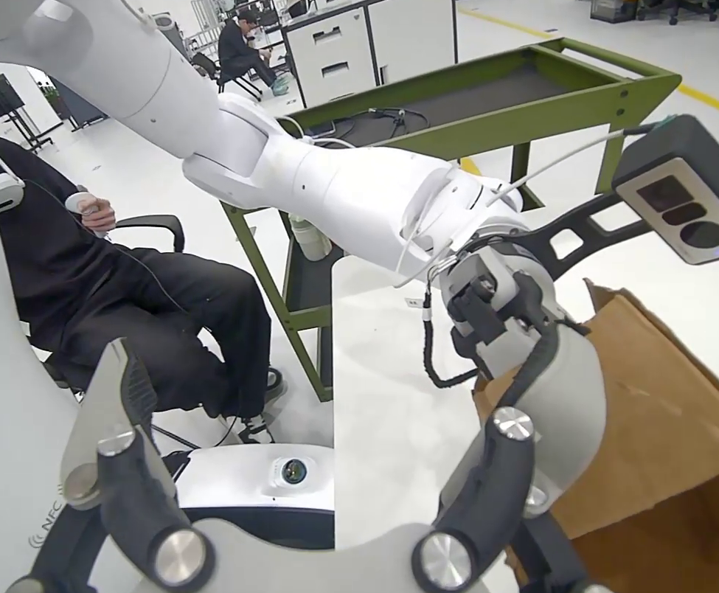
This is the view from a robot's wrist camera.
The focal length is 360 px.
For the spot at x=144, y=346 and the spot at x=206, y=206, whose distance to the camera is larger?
the spot at x=206, y=206
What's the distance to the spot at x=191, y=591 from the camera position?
around 0.049 m
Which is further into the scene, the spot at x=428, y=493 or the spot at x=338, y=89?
the spot at x=338, y=89
